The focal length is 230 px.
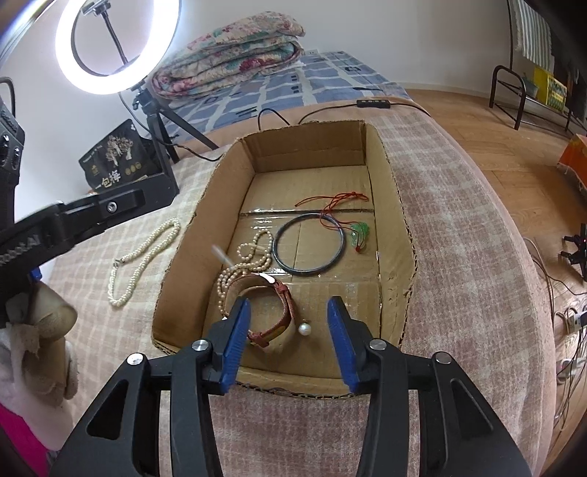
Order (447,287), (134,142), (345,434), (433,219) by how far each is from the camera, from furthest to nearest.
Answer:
(134,142) > (433,219) > (447,287) > (345,434)

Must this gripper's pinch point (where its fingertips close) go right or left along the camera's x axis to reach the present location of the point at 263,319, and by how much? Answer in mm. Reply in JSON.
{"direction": "left", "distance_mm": 23}

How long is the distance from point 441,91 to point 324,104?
1468mm

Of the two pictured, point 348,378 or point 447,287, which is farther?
point 447,287

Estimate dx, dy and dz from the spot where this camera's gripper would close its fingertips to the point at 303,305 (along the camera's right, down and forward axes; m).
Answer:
(0.011, 0.014, 0.052)

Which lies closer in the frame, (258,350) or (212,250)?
(258,350)

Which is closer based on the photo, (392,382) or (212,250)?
(392,382)

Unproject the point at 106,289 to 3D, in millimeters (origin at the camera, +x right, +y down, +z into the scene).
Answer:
(-288, 71, 266)

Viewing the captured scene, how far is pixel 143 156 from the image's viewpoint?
38.0cm

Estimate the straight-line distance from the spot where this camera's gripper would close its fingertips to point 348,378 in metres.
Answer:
0.064

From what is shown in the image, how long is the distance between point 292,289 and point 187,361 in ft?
0.435

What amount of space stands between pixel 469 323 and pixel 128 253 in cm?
43.9

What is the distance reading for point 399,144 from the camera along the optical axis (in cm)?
28.0

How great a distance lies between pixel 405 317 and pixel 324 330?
7.5cm

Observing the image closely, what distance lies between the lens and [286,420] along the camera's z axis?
135 millimetres

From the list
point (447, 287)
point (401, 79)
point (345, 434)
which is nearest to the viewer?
point (345, 434)

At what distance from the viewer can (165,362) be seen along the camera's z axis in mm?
69

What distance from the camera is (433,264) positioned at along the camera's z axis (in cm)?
17.5

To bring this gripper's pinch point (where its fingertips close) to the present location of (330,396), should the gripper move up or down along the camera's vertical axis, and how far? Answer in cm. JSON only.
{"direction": "down", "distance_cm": 3.6}

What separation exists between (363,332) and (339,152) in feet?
0.763

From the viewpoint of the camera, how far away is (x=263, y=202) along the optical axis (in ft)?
0.868

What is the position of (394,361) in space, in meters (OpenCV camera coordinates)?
(0.037, 0.041, 0.066)

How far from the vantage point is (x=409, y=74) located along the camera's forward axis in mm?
1056

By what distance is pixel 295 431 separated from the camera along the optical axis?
0.128 m

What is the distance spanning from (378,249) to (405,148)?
183 mm

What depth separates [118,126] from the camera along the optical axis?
1.061 ft

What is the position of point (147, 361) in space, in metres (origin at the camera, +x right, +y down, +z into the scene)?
(-0.053, 0.044, 0.064)
